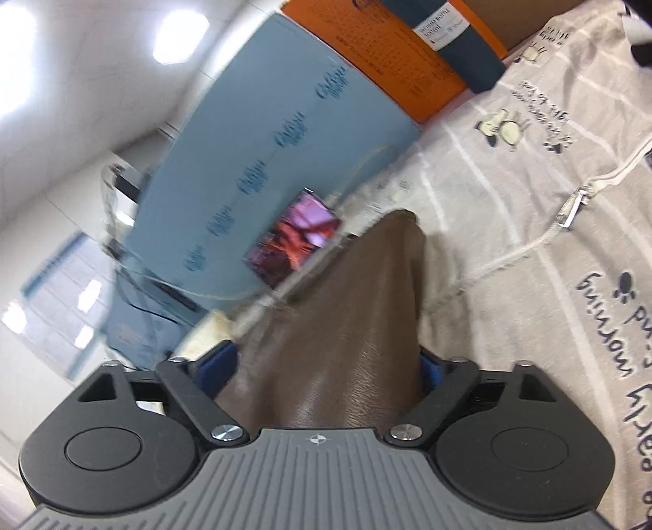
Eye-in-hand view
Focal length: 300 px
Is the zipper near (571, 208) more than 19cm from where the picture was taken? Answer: no
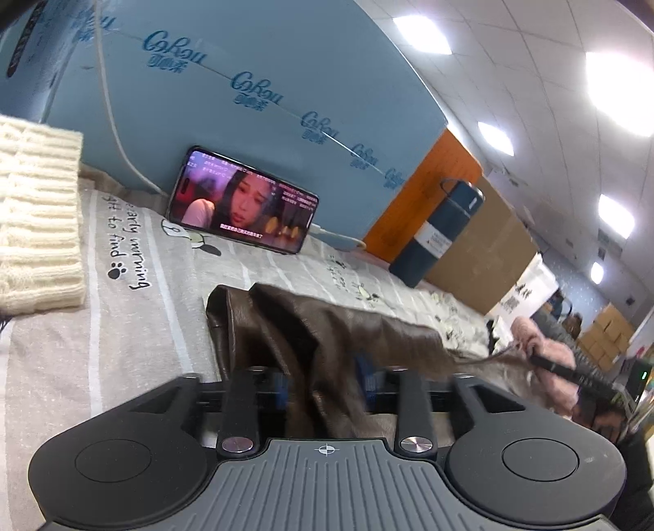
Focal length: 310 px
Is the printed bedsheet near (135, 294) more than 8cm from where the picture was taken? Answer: yes
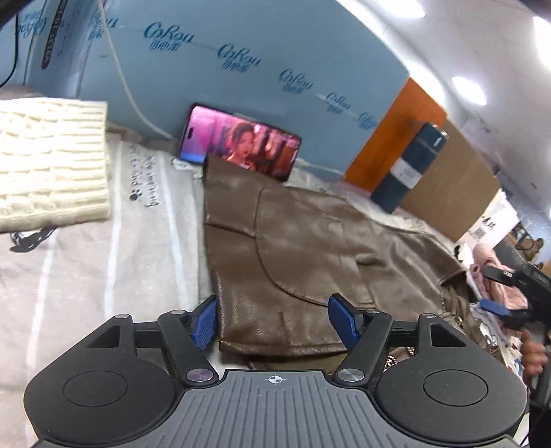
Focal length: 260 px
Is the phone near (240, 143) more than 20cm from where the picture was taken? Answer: yes
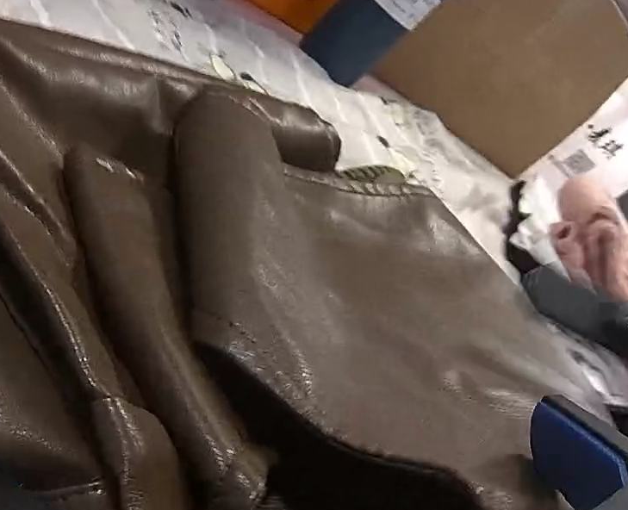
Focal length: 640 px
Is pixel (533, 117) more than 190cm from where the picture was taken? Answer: no
